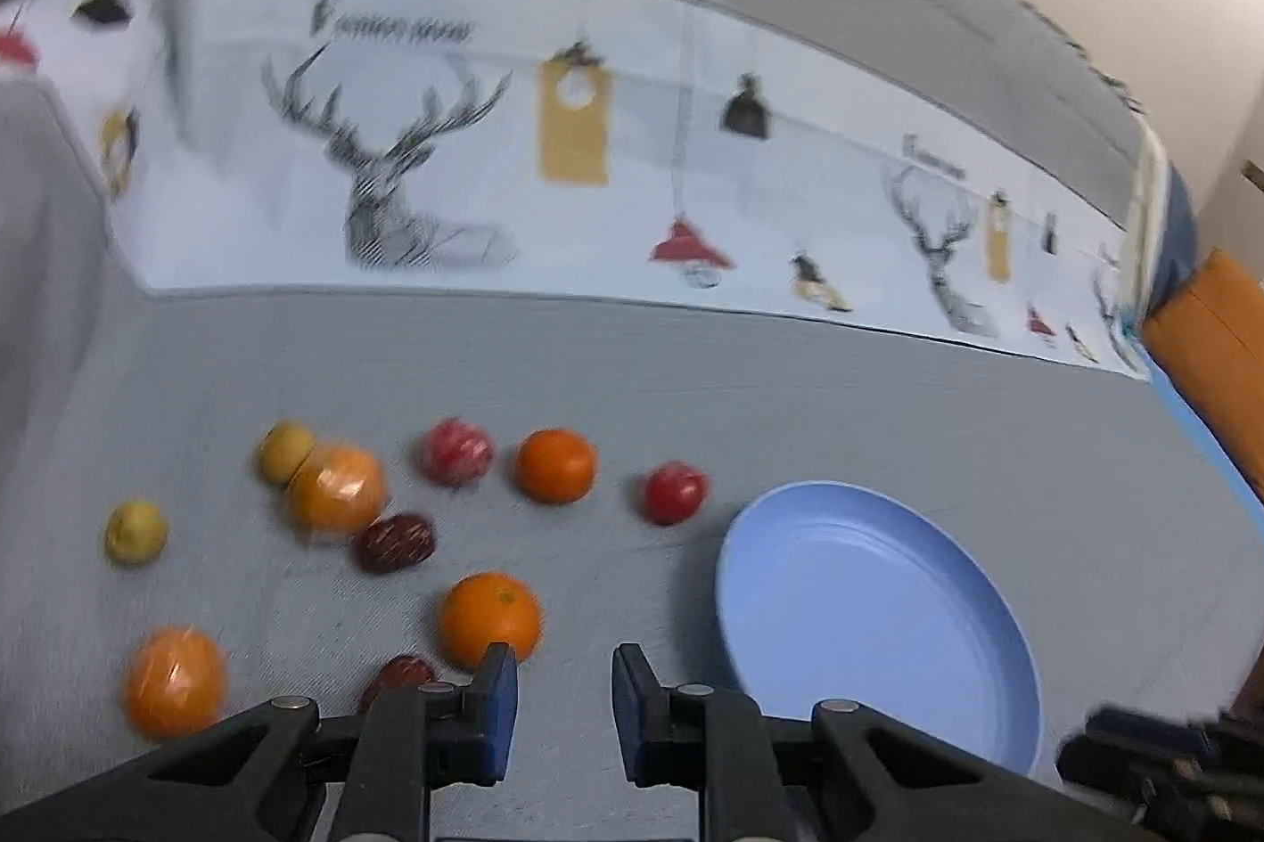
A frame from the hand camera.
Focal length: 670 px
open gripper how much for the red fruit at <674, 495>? Close to 2.9 centimeters.
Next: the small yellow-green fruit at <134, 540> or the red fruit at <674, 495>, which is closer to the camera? I'd say the small yellow-green fruit.
